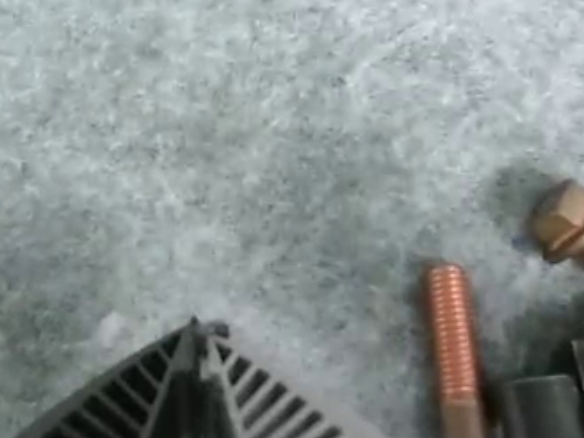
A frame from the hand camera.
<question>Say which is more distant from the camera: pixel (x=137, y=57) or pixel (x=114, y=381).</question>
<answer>Pixel (x=137, y=57).</answer>
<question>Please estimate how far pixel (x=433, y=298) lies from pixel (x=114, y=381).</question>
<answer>79 mm.</answer>
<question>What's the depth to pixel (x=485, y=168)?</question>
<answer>185 mm.</answer>
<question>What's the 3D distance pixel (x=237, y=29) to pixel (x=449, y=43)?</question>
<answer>50 mm.</answer>
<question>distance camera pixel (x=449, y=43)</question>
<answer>193 mm.</answer>
